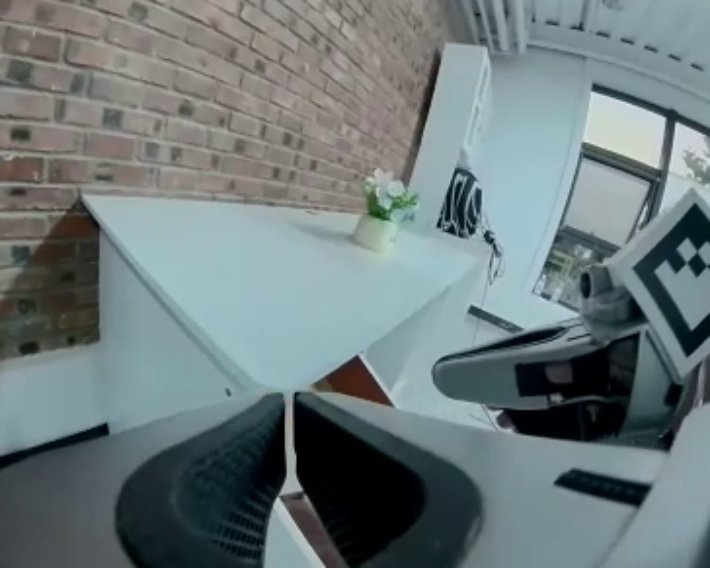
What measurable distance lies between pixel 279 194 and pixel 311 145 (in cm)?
21.9

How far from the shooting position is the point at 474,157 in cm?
212.7

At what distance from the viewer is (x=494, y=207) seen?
2.725 metres

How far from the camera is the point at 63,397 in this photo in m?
0.492

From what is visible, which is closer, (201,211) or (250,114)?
(201,211)

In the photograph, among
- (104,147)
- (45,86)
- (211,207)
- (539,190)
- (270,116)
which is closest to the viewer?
(45,86)

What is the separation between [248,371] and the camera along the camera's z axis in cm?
20.3

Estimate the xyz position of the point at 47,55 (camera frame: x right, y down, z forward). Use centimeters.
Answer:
(-50.9, -40.2, 24.4)

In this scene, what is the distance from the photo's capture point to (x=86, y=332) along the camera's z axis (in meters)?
0.538

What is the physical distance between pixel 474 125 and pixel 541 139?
46.56 inches

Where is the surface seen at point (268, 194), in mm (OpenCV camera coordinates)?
(-277, -296, 908)

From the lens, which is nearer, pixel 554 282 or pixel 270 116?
pixel 270 116

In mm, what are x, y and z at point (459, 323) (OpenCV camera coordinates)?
(624, 234, 1792)

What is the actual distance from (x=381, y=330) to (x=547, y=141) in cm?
302.4

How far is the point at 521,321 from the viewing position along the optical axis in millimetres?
2836

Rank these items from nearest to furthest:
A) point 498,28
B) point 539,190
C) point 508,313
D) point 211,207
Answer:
1. point 211,207
2. point 498,28
3. point 539,190
4. point 508,313

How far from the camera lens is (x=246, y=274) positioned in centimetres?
36.6

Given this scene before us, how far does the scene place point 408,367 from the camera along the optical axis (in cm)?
140.1

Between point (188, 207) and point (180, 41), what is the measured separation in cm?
39.0

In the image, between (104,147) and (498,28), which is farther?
(498,28)

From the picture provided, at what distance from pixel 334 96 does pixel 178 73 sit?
2.070 feet

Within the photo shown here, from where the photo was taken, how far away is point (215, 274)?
13.12 inches

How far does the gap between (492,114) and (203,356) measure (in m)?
3.164
